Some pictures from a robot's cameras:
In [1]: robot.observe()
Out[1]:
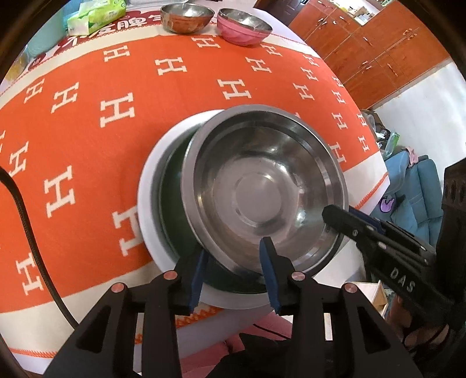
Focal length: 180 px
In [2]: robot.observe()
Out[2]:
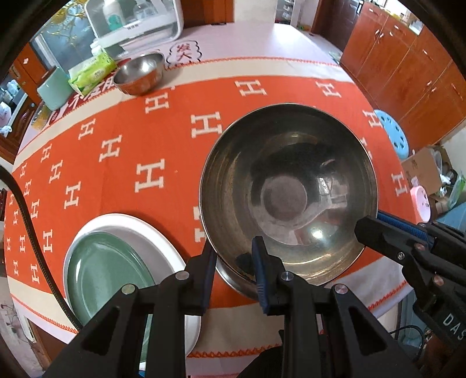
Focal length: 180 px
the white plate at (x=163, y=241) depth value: 7.5 inches.
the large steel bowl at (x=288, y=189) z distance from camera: 5.9 inches.
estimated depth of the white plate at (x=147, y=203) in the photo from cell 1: 5.5 inches.
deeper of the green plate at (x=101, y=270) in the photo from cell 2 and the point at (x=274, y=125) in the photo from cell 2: The green plate at (x=101, y=270) in the photo from cell 2.
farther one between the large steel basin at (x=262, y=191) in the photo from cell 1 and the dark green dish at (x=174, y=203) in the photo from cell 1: The large steel basin.
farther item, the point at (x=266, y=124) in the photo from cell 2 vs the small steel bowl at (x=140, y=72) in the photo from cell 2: The small steel bowl at (x=140, y=72) in the photo from cell 2.
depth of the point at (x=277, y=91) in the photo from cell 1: 10.8 inches.
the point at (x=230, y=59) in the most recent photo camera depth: 12.3 inches.
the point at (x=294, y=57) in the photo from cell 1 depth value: 13.9 inches.
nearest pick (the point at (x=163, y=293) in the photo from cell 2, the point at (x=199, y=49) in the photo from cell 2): The point at (x=163, y=293) in the photo from cell 2.
